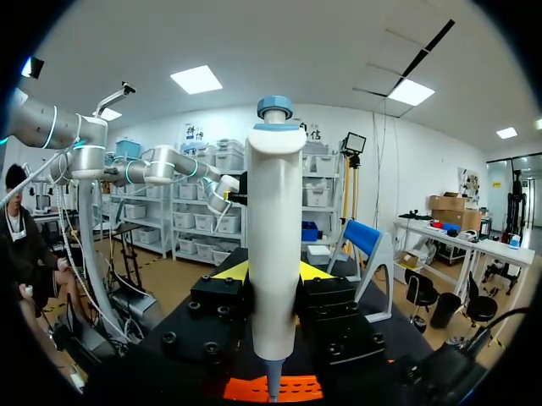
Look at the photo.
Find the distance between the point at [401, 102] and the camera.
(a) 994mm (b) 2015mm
b

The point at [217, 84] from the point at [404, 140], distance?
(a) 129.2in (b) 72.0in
a

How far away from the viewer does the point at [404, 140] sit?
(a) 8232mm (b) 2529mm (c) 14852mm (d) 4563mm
b

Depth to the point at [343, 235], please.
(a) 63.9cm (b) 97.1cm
a

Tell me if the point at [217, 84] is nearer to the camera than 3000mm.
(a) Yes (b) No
a

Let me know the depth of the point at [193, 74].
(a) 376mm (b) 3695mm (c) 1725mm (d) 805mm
c

